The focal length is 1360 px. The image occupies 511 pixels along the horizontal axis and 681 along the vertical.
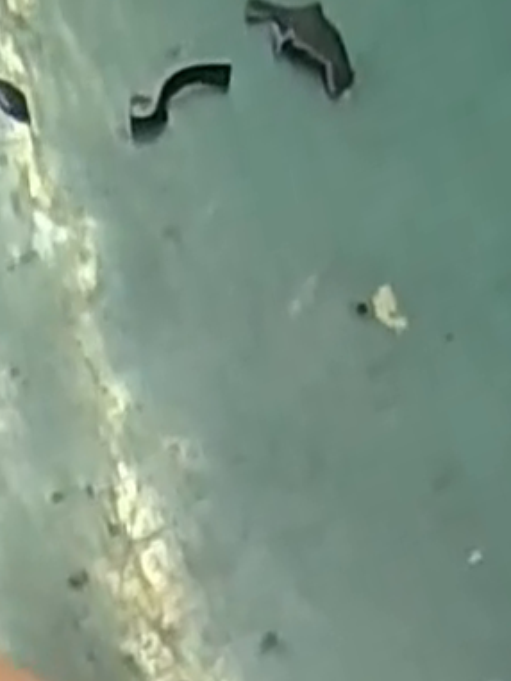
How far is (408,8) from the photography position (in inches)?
13.04

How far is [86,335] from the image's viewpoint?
0.295 m

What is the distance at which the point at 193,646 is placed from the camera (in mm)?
279

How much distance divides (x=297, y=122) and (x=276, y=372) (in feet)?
0.205

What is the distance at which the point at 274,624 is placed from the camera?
282 mm

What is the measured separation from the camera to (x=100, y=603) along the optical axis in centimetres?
27.9

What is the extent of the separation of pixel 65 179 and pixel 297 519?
91mm

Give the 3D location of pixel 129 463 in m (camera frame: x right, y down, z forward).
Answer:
(-0.027, 0.026, 0.287)

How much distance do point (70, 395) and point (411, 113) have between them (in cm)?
10.6

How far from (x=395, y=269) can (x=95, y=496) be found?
0.084 m

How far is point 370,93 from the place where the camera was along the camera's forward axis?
32.5cm

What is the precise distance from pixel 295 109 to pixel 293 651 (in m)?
0.124

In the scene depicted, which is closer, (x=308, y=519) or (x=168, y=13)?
(x=308, y=519)

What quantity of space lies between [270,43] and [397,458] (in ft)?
0.335

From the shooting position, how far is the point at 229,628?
0.281 m

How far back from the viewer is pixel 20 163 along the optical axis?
0.305m

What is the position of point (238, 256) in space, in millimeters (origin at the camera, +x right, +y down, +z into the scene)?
(-4, -19, 306)

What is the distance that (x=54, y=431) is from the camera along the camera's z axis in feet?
0.944

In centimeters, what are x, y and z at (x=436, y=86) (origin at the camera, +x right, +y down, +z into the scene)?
(4.3, -6.0, 32.5)

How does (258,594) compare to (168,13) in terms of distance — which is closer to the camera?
(258,594)
